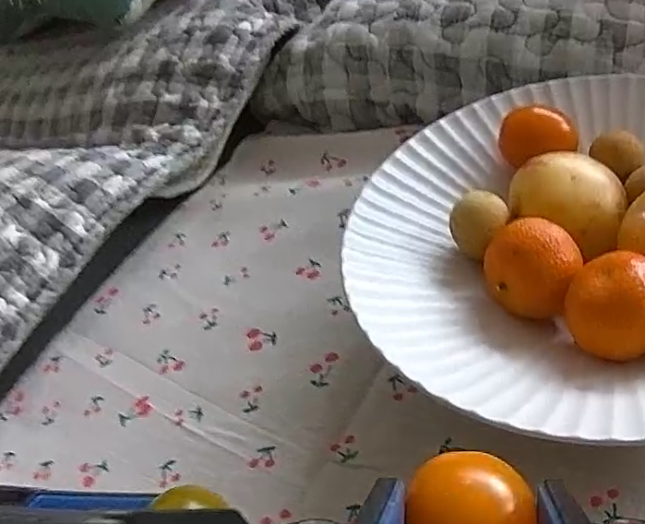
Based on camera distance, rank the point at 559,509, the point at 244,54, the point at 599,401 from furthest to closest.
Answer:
the point at 244,54, the point at 599,401, the point at 559,509

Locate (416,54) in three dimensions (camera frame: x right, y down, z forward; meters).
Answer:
(0.050, -0.120, 0.381)

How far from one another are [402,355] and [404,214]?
8.6 cm

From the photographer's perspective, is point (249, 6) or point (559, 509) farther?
point (249, 6)

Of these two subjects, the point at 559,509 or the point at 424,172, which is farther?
the point at 424,172

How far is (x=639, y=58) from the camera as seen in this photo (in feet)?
1.03

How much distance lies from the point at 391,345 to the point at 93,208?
22.3 cm

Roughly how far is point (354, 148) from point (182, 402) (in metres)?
0.18

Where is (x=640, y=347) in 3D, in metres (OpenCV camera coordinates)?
(0.103, 0.027, 0.205)

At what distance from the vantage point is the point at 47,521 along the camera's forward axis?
11.1cm

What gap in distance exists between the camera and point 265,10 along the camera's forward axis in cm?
46.9

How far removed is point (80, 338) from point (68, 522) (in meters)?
0.26

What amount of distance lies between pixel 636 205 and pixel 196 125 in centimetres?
27.8

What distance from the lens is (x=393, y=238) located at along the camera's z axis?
0.918ft

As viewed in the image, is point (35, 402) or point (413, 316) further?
point (35, 402)

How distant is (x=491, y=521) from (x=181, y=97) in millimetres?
371

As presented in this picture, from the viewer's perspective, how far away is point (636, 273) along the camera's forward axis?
0.21m

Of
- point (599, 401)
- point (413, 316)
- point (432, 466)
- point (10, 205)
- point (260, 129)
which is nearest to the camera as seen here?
point (432, 466)

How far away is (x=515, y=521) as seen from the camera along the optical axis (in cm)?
12.6

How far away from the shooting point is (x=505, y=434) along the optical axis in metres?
0.23

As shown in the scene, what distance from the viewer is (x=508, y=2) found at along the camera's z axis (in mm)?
363

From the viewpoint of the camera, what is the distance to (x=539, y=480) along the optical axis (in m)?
0.21

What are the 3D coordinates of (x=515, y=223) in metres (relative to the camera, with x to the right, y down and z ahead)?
(0.070, -0.015, 0.245)
